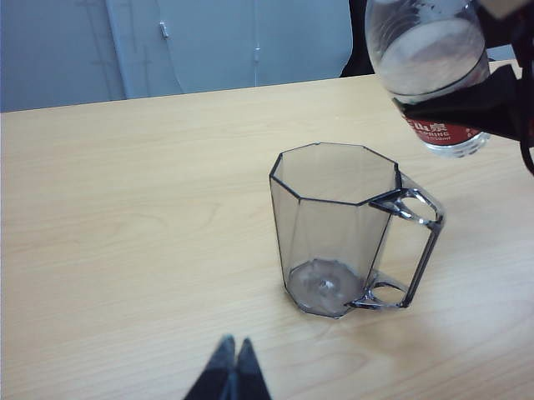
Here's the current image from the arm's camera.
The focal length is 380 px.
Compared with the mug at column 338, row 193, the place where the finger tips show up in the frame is lower.
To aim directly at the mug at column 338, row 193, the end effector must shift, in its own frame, down.
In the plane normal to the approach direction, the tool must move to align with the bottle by 10cm to the right and 5cm up.
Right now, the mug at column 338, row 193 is 19cm from the gripper tips.
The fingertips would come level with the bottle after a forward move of 19cm.
